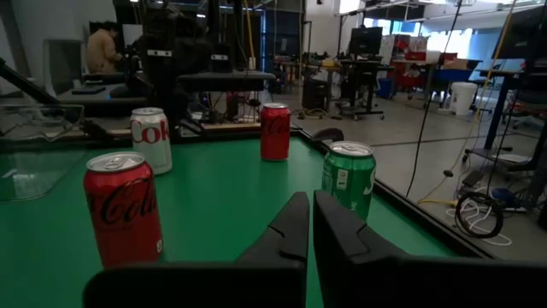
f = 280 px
Moving straight along its axis, the tool tip reaches the level of the green can at (350, 162) after 0.21 m.
The arm's lateral step to align the jaws with the green can at (350, 162) is 0.08 m to the right.
